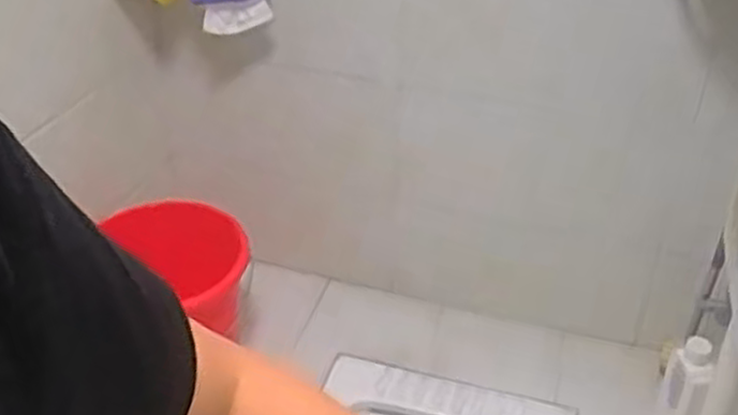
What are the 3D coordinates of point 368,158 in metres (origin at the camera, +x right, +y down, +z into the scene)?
(-0.001, -0.127, 2.009)

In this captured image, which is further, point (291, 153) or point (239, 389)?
point (291, 153)

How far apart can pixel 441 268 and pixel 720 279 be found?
736mm

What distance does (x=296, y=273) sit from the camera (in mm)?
2287

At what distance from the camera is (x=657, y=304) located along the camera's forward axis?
188.8 centimetres

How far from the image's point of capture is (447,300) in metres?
2.187

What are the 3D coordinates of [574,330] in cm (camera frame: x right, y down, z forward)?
(53.6, 32.1, 205.3)

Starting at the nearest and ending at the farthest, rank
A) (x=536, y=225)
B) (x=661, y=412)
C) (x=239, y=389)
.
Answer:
(x=239, y=389), (x=661, y=412), (x=536, y=225)

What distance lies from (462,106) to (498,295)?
1.917 feet

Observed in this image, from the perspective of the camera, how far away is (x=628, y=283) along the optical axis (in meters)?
1.924

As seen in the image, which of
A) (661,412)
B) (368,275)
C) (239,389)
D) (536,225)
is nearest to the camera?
(239,389)

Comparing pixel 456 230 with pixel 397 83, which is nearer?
pixel 397 83

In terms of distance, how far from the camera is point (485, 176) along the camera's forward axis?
1.927 m

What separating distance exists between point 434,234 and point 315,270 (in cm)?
38.0

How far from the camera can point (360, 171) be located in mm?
2047

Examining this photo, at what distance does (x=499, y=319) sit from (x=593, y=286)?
0.933 ft

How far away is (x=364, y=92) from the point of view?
6.083 feet

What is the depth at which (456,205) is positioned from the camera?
6.594 feet

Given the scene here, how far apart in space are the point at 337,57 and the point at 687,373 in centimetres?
104.0

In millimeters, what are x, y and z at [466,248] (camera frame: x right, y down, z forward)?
(259, 108, 2094)

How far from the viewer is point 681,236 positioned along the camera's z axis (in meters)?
1.804

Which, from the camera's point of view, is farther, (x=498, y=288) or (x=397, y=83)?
(x=498, y=288)

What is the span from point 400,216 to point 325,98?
0.390 metres
